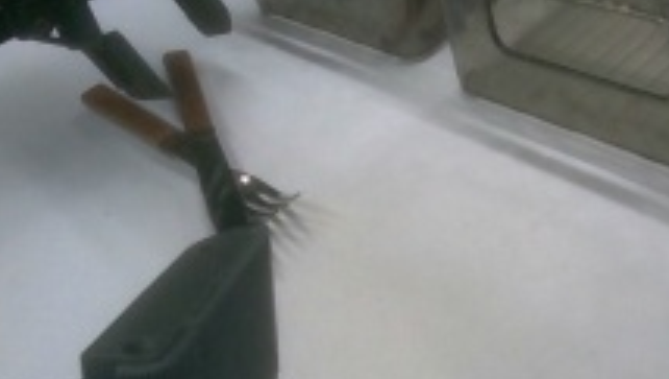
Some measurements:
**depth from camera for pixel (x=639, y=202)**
About 9.2 in

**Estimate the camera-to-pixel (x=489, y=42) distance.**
About 10.9 in

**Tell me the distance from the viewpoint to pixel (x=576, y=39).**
About 9.5 in

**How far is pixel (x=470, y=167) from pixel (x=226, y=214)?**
About 4.0 in

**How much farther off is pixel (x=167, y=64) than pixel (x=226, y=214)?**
About 4.6 in

